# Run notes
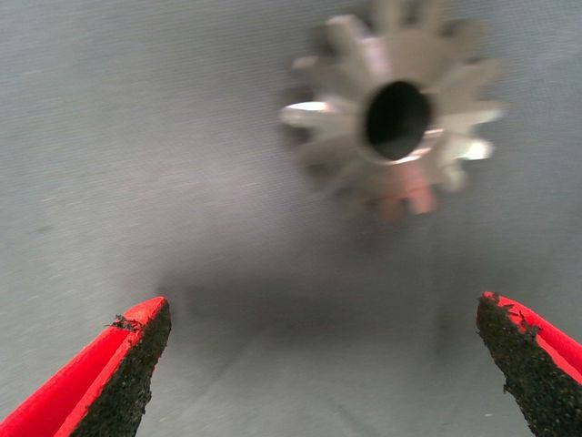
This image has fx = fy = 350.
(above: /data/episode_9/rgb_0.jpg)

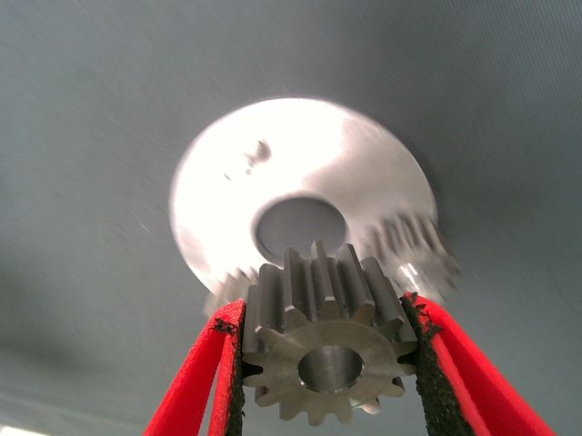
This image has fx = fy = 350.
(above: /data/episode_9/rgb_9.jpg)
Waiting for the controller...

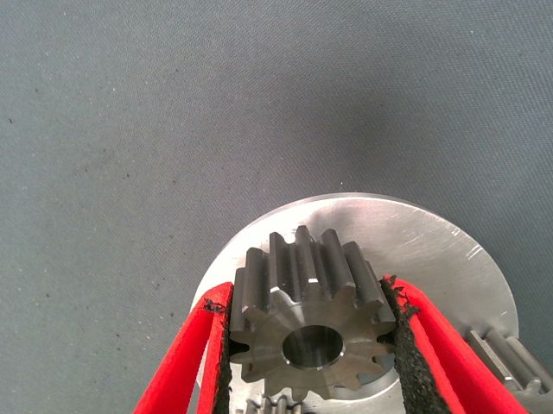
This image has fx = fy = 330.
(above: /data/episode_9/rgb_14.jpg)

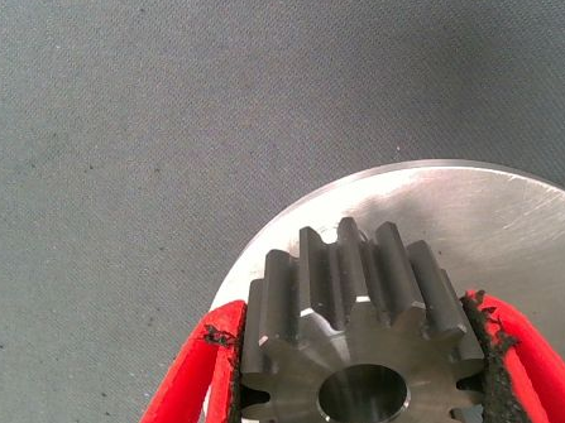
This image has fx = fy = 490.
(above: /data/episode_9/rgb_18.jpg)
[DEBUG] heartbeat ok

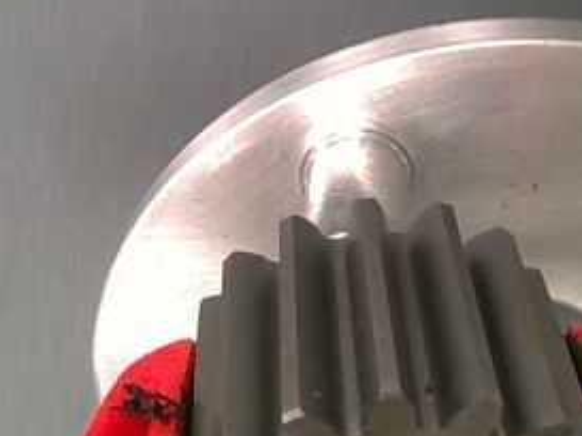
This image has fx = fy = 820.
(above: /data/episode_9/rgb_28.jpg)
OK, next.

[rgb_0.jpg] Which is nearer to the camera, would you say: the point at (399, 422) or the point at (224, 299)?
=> the point at (224, 299)
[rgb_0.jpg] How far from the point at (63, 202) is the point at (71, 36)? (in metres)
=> 0.042 meters
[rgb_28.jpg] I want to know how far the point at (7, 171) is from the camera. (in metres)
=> 0.135 meters
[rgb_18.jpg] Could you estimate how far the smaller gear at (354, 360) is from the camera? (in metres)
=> 0.079 meters
